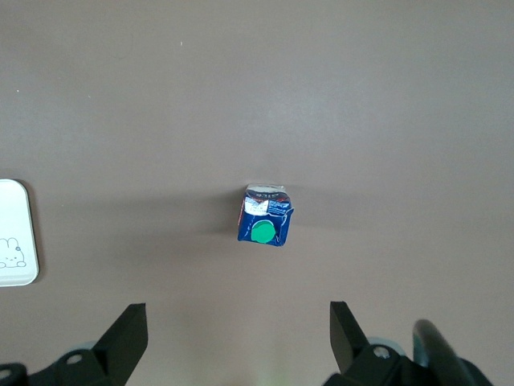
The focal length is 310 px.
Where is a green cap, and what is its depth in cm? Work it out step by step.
Pixel: (263, 229)
Edges: (251, 232), (275, 232)
Size in pixels = 275 - 251 = 24 px
Physical size ≈ 3.2 cm
Distance = focal length · physical size / size in pixels = 310 · 3.2 / 24 = 41.3 cm
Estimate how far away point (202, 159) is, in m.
0.617
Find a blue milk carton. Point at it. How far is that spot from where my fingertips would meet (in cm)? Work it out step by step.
Where the fingertips would meet: at (238, 307), depth ≈ 16.4 cm
Blue milk carton: at (267, 208), depth ≈ 42.9 cm
Forward = object depth - fingertip depth = 42.9 - 16.4 = 26.5 cm
Right of the fingertips ≈ 2.2 cm
Down from the fingertips ≈ -4.0 cm
Straight-line distance = √(forward² + right² + down²) = √(26.5² + 2.2² + (-4.0)²) = 26.9 cm
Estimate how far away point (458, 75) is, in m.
0.600
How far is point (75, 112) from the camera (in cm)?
59.9
